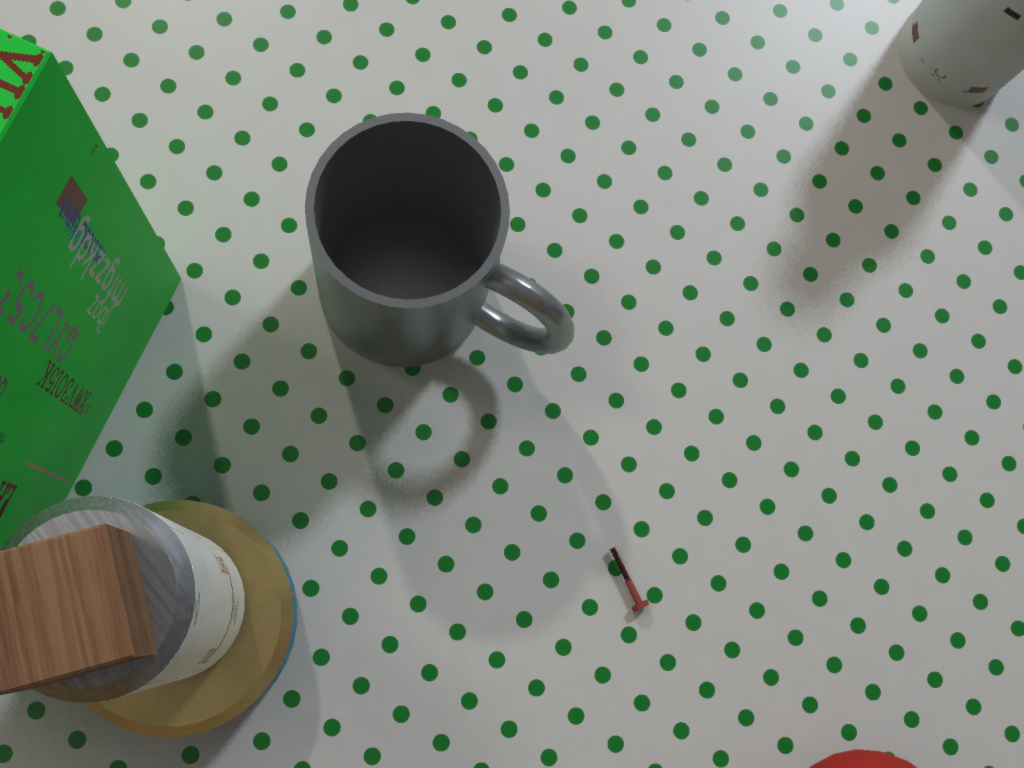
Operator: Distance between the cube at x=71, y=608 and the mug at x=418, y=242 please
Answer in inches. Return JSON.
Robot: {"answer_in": 10.3}
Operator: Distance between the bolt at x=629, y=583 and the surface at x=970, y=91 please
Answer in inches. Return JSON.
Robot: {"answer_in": 10.3}
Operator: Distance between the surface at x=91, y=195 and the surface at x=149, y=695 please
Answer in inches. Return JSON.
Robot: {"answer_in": 7.2}
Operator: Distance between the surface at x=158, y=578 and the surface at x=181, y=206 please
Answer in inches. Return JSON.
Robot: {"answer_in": 9.1}
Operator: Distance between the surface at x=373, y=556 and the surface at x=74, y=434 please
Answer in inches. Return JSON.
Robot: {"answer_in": 4.8}
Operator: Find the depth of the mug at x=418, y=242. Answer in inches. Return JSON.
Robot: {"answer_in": 20.5}
